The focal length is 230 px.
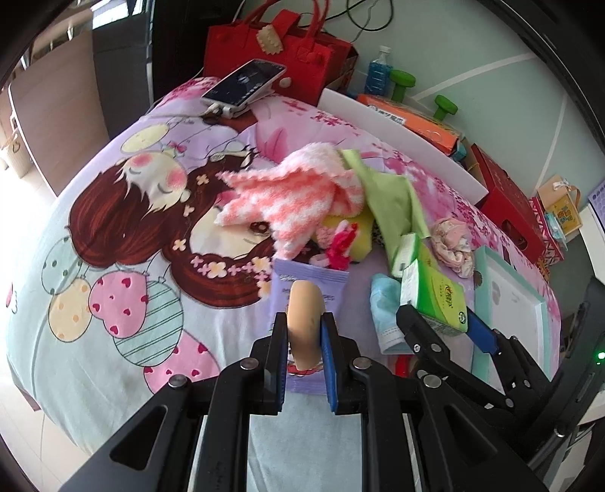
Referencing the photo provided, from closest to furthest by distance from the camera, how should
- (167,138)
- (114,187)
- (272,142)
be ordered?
(114,187) → (167,138) → (272,142)

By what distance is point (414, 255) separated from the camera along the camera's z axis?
202mm

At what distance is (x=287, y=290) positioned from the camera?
183 mm

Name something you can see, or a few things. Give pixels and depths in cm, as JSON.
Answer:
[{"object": "bedsheet", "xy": [114, 227], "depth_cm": 17.3}, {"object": "striped towel", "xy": [287, 197], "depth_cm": 18.7}, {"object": "round sponge puff", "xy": [304, 326], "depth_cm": 11.1}]

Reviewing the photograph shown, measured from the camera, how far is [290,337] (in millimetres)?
113

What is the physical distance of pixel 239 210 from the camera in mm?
196

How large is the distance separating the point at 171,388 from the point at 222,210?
0.541ft

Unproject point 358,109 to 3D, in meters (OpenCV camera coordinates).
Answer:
(0.109, -0.289, 0.369)

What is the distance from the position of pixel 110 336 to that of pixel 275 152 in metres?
0.277

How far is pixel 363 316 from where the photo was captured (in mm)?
208

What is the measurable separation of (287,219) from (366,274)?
0.103 metres

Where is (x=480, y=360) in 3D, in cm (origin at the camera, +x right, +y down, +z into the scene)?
(22.3, 12.4, 20.6)

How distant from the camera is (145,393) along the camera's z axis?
0.434 ft

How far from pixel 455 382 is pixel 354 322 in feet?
0.383

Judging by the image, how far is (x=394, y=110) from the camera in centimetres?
38.7

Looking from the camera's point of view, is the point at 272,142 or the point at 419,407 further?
the point at 272,142

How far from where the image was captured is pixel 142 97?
0.348 m

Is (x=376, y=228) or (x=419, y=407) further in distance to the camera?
(x=376, y=228)
